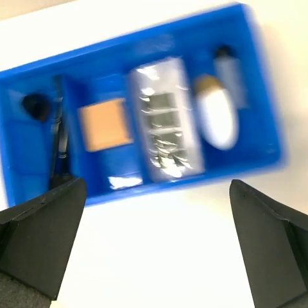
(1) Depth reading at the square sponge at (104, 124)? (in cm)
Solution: Roughly 36.0cm
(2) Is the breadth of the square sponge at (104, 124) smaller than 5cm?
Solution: No
